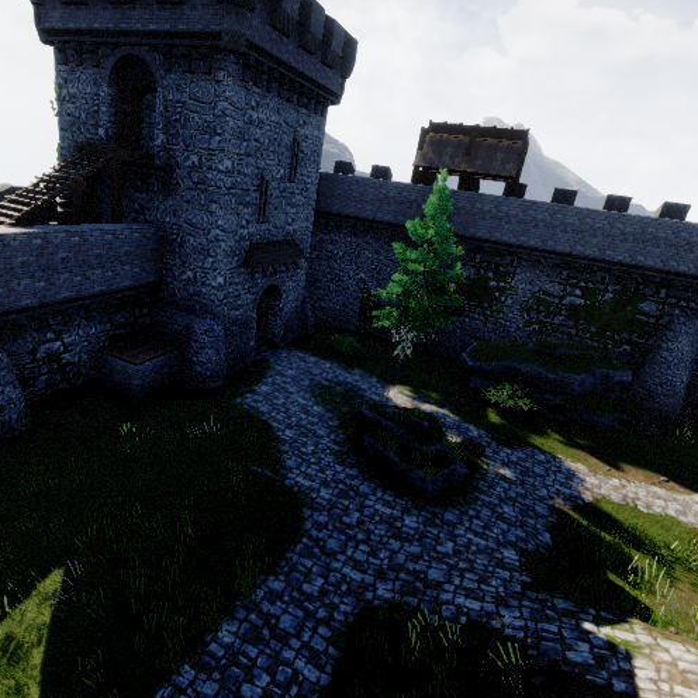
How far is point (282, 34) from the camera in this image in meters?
18.9

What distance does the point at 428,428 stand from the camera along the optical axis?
56.7 ft

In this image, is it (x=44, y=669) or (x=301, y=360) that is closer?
(x=44, y=669)

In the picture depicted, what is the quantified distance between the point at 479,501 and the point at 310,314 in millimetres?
17956

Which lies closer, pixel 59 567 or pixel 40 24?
pixel 59 567

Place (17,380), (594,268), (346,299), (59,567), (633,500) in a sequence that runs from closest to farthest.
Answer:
1. (59,567)
2. (17,380)
3. (633,500)
4. (594,268)
5. (346,299)

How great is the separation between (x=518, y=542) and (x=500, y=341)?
60.0 feet

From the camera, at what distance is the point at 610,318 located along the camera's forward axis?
91.9 ft

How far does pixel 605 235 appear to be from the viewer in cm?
2652

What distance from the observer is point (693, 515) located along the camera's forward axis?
17.7m

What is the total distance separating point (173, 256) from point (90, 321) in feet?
15.7

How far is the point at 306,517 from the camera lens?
44.1 ft

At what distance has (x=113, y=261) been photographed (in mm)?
17892

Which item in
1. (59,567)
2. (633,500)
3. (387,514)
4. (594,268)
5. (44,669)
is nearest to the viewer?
(44,669)

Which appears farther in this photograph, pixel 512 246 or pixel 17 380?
pixel 512 246

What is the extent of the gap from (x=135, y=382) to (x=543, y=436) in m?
18.6

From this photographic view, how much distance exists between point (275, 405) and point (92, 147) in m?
13.4

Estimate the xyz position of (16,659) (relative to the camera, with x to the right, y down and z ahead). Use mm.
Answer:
(-6433, 6001, 8073)

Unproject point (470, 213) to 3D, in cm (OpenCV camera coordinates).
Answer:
(733, -829, 2851)

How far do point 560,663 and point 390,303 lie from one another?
2507cm

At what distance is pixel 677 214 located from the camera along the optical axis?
1133 inches

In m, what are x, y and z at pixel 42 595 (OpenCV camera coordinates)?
(-7.08, 5.72, 9.74)

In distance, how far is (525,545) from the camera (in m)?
13.9
